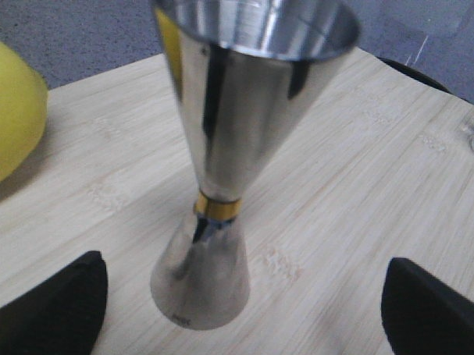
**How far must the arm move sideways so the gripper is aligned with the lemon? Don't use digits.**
Nine centimetres left

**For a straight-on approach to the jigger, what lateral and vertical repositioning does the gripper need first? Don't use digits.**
Zero centimetres right, seven centimetres up

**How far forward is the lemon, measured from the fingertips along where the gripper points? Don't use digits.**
Six centimetres

